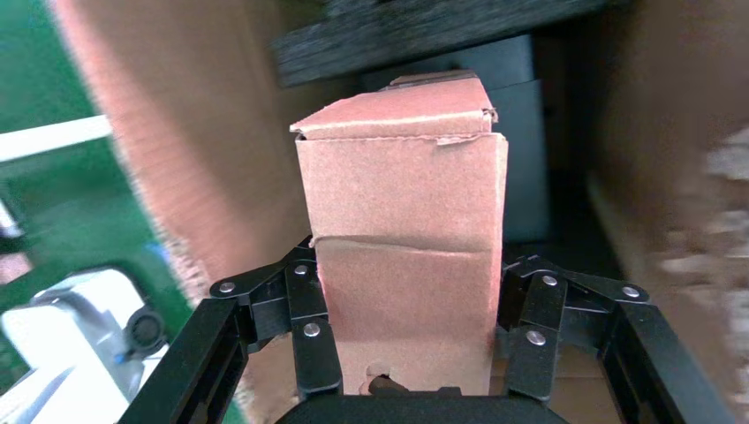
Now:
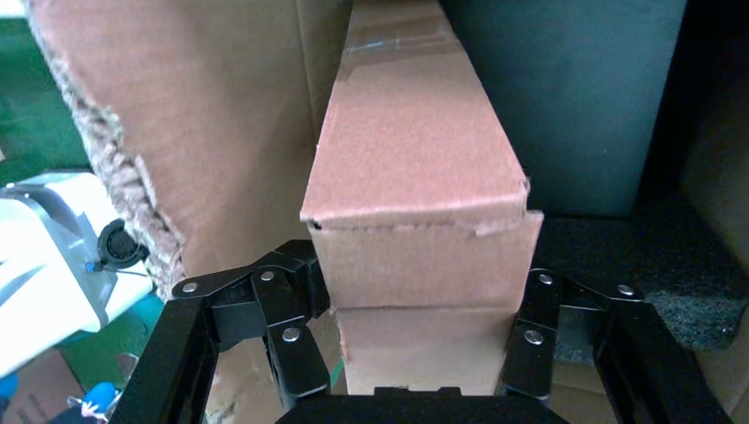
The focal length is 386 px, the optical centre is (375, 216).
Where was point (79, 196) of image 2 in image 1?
[104, 293]
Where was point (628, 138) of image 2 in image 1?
[527, 182]
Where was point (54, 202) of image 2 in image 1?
[81, 303]
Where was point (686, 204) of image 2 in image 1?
[586, 220]
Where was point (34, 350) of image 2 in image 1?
out of view
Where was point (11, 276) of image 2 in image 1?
[46, 381]
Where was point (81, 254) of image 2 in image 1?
[110, 348]
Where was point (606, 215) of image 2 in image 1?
[531, 238]
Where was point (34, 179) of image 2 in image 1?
[60, 284]
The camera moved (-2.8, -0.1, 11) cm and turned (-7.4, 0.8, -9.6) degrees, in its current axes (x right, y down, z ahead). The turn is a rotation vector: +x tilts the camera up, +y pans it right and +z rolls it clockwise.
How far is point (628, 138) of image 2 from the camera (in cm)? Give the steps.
Match in image 1: (527, 182)
Lens distortion: small
With the camera's turn undone = (527, 182) rotated by (7.4, -0.8, 9.6) degrees = (531, 157)
Disparity in x = 531 - 628 = -97 px
Pixels from centre = 531 - 375 = 156 px
Depth = (focal length * move right - pixels from centre * move ahead) / disparity = (386 * (-2.8) - 156 * 11) / (-97) = (-1080.8 - 1716) / (-97) = -2796.8 / (-97) = 28.8 cm
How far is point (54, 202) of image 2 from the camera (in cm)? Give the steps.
Match in image 1: (81, 303)
Lens distortion: small
With the camera's turn undone = (81, 303) rotated by (7.4, -0.8, 9.6) degrees = (70, 203)
Disparity in x = 70 - 54 = 16 px
Pixels from centre = 70 - 375 = -305 px
Depth = (focal length * move right - pixels from centre * move ahead) / disparity = (386 * (-2.8) - (-305) * 11) / 16 = (-1080.8 - (-3355)) / 16 = 2274.2 / 16 = 142.1 cm
